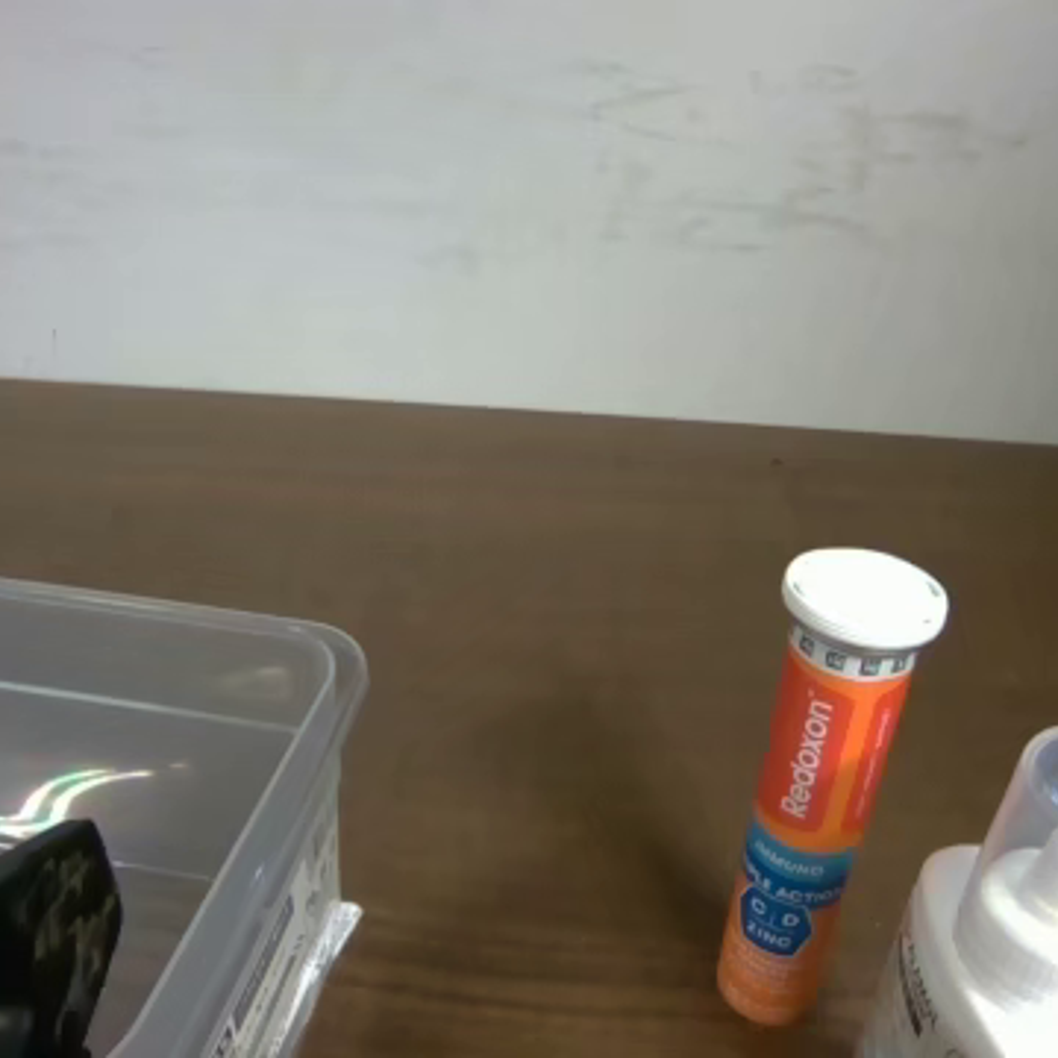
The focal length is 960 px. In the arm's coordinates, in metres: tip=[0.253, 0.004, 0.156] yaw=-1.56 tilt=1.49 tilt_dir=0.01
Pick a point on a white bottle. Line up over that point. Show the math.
White bottle: at (997, 988)
Going straight down, the gripper lands: below the picture
Offset right in the picture ~ 0.076 m
Offset up in the picture ~ 0.039 m
Picture right, in the arm's axes = (cos(yaw), sin(yaw)) = (cos(-1.56), sin(-1.56)) = (0.011, -1.000)
Picture up, in the arm's axes = (-sin(yaw), cos(yaw)) = (1.000, 0.011)
Move = offset right * picture right + offset up * picture up = 0.076 * (0.011, -1.000) + 0.039 * (1.000, 0.011) = (0.040, -0.076) m
Target = tip + move = (0.253, 0.004) + (0.040, -0.076) = (0.293, -0.072) m
Distance to move = sqrt(0.040**2 + (-0.076)**2) = 0.086 m
Lined up already (within 0.02 m)? 0.086 >= 0.02, so no
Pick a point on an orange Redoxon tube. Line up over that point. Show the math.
Orange Redoxon tube: at (865, 601)
Going straight down, the gripper lands: below the picture
Offset right in the picture ~ 0.061 m
Offset up in the picture ~ 0.099 m
Picture right, in the arm's axes = (cos(yaw), sin(yaw)) = (cos(-1.56), sin(-1.56)) = (0.011, -1.000)
Picture up, in the arm's axes = (-sin(yaw), cos(yaw)) = (1.000, 0.011)
Move = offset right * picture right + offset up * picture up = 0.061 * (0.011, -1.000) + 0.099 * (1.000, 0.011) = (0.100, -0.060) m
Target = tip + move = (0.253, 0.004) + (0.100, -0.060) = (0.353, -0.056) m
Distance to move = sqrt(0.100**2 + (-0.060)**2) = 0.117 m
Lined up already (within 0.02 m)? 0.117 >= 0.02, so no
